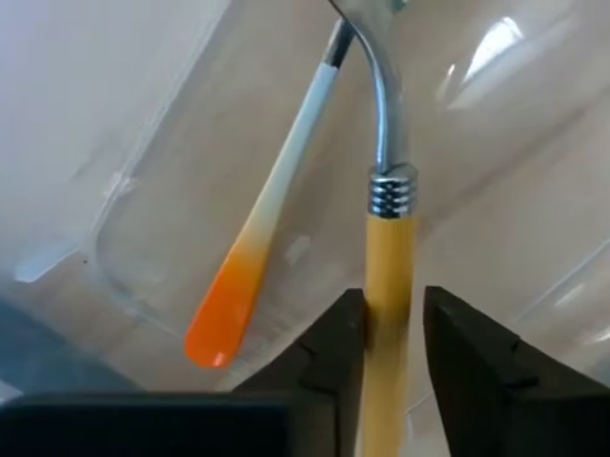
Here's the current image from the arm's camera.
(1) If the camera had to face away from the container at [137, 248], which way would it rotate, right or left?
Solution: right
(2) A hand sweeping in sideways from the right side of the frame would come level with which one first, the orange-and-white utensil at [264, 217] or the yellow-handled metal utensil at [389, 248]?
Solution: the yellow-handled metal utensil
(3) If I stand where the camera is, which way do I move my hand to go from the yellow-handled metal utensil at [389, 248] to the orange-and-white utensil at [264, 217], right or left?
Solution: left
